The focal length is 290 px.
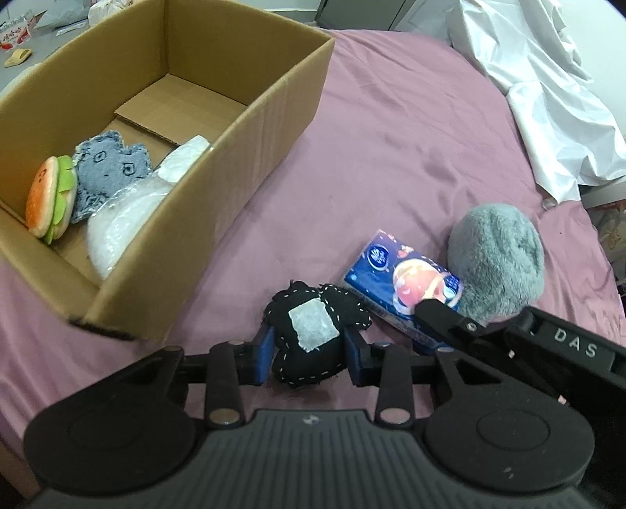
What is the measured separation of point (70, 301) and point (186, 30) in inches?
8.22

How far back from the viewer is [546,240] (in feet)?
0.855

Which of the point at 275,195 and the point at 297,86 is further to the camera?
the point at 275,195

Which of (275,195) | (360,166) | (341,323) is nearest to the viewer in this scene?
(341,323)

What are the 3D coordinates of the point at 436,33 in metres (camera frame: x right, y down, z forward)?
(0.294, -0.530, 0.474)

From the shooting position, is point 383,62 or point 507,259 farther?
point 383,62

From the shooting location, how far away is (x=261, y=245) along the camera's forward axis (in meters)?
0.181

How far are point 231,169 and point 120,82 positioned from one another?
0.515ft

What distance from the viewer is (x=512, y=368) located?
101mm

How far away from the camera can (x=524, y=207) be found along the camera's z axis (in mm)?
268

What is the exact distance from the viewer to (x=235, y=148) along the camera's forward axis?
0.351 ft

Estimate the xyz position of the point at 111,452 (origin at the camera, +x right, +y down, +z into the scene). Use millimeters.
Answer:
(-41, 39, 39)

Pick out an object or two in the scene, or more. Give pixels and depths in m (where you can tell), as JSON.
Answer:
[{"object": "black stitched pouch", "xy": [309, 333], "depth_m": 0.133}, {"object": "burger plush", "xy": [51, 200]}, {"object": "grey-blue fuzzy cloth", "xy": [102, 172], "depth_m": 0.139}, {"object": "pink bedspread", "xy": [411, 137], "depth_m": 0.239}, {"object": "cardboard box", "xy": [243, 129], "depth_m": 0.103}]

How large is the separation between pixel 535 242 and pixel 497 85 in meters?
0.420

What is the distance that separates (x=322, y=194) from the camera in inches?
7.96

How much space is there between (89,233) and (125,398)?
9.2 cm

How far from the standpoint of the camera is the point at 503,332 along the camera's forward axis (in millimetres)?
105

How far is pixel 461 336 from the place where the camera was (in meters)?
0.125
